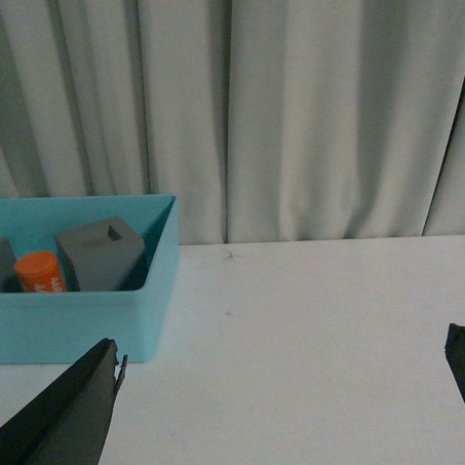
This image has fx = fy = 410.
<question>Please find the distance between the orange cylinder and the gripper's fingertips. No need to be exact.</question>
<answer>42cm</answer>
